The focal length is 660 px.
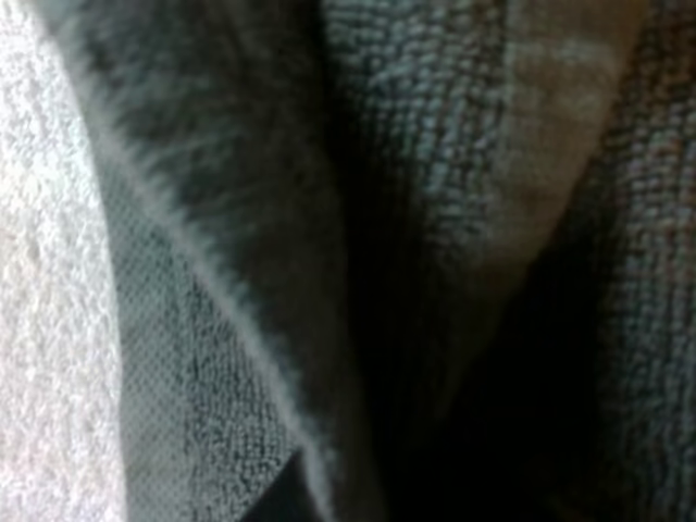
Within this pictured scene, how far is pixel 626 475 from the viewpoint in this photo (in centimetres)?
9.6

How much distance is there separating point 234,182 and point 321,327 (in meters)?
0.024

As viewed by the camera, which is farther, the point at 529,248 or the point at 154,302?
the point at 154,302

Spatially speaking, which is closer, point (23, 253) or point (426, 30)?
point (426, 30)

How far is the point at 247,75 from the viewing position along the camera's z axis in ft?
0.310

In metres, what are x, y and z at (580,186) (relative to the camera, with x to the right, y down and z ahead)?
(0.031, -0.012, 0.093)

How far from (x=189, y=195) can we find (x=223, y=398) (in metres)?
0.066

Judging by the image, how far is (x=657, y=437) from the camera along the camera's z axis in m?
0.093

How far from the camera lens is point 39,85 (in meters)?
0.149

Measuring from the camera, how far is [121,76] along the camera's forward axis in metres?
0.091

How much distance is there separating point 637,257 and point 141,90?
0.234ft

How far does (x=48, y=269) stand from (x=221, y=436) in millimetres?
62

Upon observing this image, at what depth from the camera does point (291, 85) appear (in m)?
0.097

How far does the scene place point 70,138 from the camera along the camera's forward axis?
0.149m

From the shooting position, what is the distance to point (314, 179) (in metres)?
0.097

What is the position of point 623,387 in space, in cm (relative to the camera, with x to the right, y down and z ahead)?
(3.8, 1.6, 9.4)

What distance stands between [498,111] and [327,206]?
0.027 meters

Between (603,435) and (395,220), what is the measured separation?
4.4 cm

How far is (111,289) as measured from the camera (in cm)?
15.5

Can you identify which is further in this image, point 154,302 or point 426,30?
point 154,302

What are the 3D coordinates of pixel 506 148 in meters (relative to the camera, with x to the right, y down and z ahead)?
(0.020, -0.017, 0.090)
